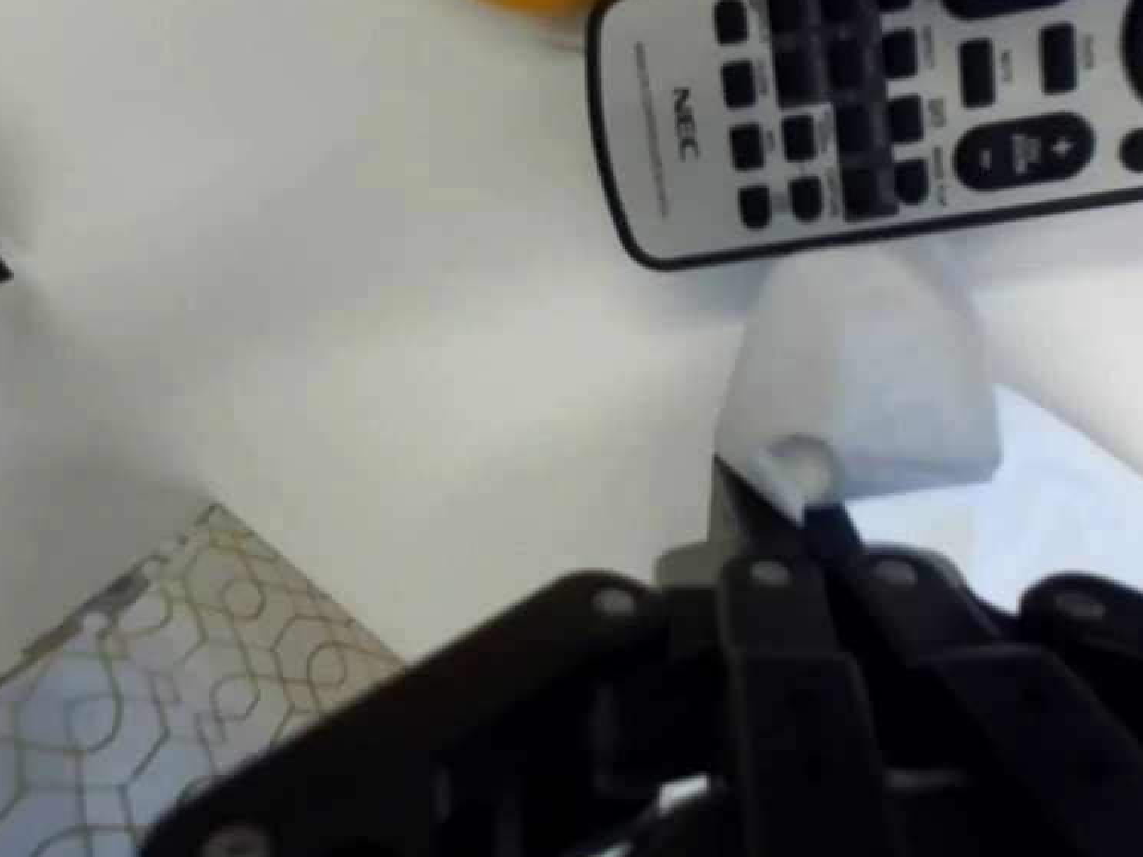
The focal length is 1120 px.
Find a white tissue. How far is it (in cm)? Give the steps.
Pixel: (864, 373)
Edges: (722, 402), (985, 349)
Apparent size = sqrt((985 - 722)^2 + (402 - 349)^2) = 268 px
Physical size: about 3.8 cm
Depth = focal length * physical size / apparent size = 1120 * 3.8 / 268 = 15.9 cm
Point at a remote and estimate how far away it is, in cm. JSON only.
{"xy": [1058, 74], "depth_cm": 18.6}
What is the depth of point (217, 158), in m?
0.235
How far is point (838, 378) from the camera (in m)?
0.154
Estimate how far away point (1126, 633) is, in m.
0.115
